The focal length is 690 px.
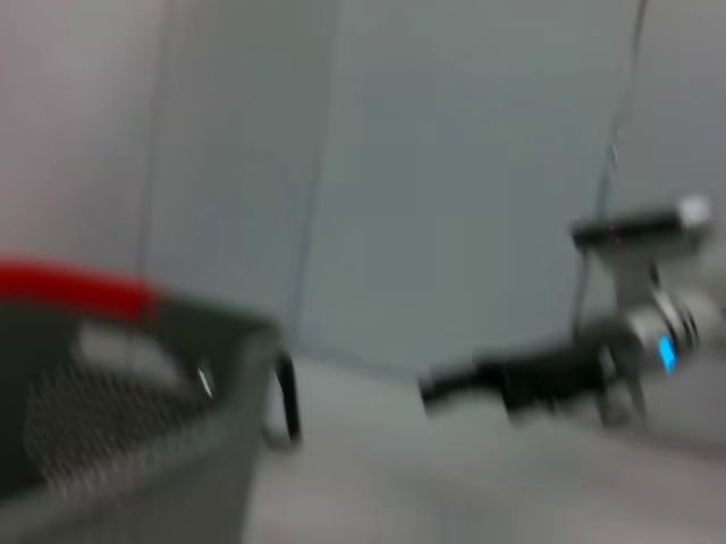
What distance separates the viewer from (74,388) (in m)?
0.47

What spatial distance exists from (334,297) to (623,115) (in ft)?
1.47

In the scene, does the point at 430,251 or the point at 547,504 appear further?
the point at 430,251

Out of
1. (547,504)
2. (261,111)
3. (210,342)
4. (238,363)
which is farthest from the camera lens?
(261,111)

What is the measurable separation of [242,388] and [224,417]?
0.68 inches

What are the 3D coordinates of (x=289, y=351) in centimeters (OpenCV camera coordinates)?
(-9.8, 11.2, 102.5)

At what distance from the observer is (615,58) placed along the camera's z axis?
2.772 feet

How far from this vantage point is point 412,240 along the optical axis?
94.9 centimetres

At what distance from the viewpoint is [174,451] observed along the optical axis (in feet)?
0.93

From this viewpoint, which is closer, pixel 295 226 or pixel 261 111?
pixel 261 111

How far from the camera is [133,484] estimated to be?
0.896 feet

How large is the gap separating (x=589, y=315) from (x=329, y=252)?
1.193ft

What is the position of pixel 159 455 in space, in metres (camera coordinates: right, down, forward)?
(-0.078, 0.071, 0.277)

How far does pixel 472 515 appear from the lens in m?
0.59

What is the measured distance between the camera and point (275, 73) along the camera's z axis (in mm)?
833

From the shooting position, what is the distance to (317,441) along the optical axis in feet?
2.29

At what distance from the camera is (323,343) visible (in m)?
1.01

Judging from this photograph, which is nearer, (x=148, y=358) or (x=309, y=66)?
(x=148, y=358)

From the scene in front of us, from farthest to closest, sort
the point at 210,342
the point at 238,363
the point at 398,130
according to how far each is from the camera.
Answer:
the point at 398,130, the point at 210,342, the point at 238,363

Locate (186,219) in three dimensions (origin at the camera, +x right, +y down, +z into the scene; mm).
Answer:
(-175, -59, 714)

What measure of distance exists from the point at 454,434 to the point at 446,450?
0.05 m

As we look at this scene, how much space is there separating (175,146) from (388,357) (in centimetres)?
44.1

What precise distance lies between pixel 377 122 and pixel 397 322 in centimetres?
27.9
